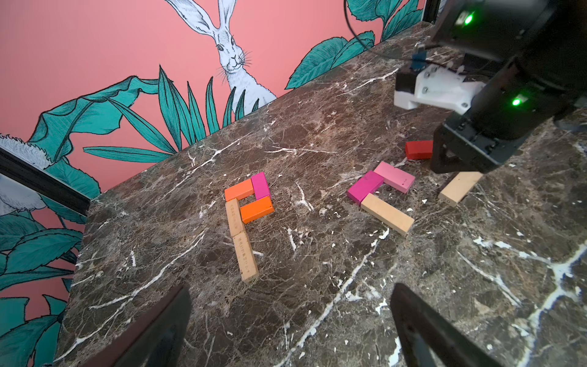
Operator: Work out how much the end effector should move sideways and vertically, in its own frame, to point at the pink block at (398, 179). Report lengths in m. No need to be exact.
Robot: You'd move 0.19 m right and 0.07 m down.
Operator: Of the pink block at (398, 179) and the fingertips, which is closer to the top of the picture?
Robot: The pink block at (398, 179) is closer to the top edge than the fingertips.
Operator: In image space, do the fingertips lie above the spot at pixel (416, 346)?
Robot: Yes.
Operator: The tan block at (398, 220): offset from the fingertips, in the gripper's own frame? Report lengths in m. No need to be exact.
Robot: The gripper should go 0.17 m right, 0.11 m down and 0.19 m forward.
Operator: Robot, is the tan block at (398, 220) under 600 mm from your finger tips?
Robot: Yes.
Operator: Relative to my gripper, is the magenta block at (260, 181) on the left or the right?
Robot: Left!
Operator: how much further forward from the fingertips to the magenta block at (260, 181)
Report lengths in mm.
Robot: Estimated 311 mm.
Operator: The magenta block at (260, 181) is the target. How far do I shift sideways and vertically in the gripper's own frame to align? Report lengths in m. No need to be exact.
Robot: Move 0.06 m left and 0.11 m down.
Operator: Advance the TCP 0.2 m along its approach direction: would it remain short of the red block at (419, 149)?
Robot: Yes.
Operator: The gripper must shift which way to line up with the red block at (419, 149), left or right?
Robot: Right, no doubt.
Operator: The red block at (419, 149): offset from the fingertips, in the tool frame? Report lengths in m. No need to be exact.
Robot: The hand-frame displacement from the fingertips to the red block at (419, 149) is 0.24 m right, 0.04 m down and 0.29 m forward.
